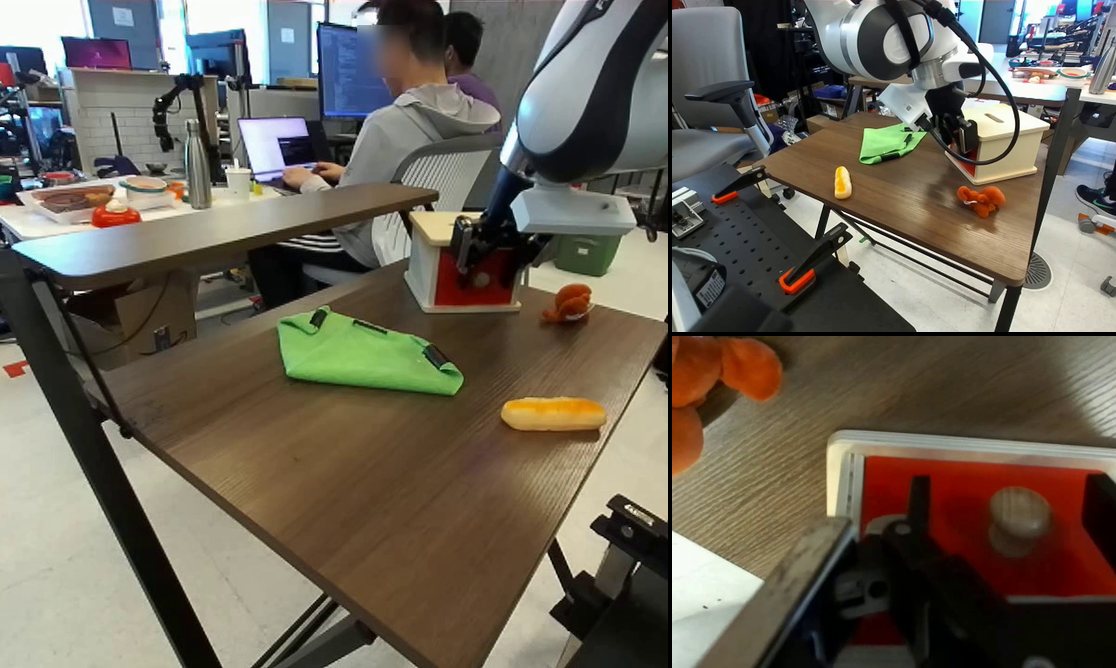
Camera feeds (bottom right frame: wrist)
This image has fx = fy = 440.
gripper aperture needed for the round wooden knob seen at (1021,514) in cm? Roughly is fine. Roughly 2 cm.
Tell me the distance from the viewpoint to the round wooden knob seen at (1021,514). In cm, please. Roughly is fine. Roughly 16 cm.
